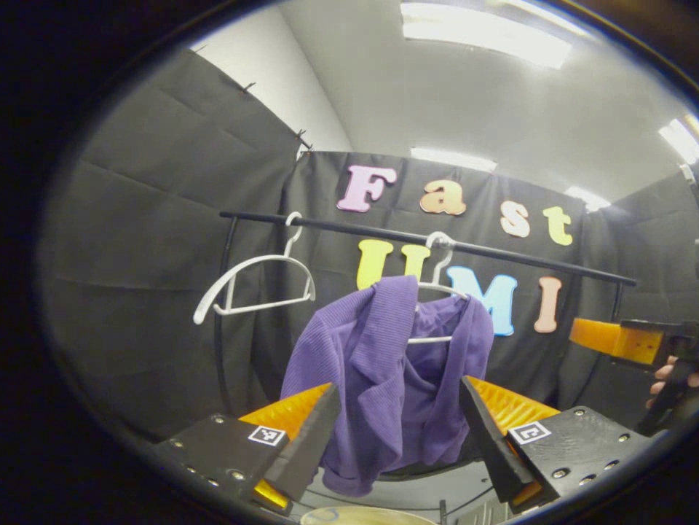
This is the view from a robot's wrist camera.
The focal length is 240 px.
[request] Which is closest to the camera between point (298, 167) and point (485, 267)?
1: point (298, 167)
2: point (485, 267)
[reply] 2
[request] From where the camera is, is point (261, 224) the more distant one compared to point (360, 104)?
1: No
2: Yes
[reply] 1
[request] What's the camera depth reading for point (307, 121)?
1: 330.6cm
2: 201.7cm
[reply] 2
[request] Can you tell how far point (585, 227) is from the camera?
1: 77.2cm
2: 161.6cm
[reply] 1
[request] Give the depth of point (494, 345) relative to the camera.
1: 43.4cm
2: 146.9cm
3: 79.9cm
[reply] 3
